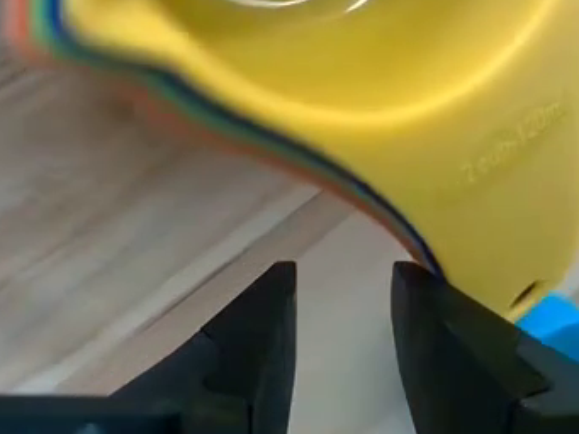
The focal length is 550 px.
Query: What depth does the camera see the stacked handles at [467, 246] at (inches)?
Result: 3.7
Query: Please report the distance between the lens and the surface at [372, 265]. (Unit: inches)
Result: 6.5
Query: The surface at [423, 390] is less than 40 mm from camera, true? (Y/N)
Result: N
